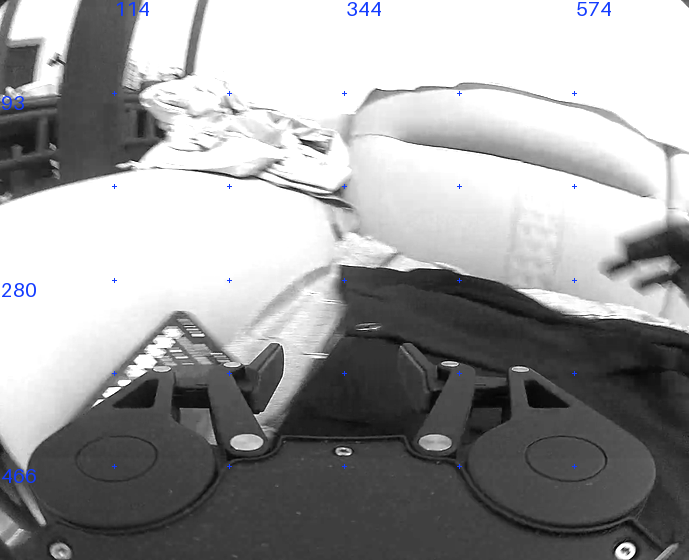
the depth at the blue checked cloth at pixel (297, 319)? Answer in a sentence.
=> The depth is 0.349 m.
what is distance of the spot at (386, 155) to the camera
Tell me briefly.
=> 0.554 m from the camera.
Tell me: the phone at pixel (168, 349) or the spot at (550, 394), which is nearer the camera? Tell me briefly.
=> Going with the spot at (550, 394).
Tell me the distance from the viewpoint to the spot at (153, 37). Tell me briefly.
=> 0.834 m, roughly.
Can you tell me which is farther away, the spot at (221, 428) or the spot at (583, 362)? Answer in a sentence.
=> I think the spot at (583, 362).
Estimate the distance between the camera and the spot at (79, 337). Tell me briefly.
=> Close to 0.167 m.
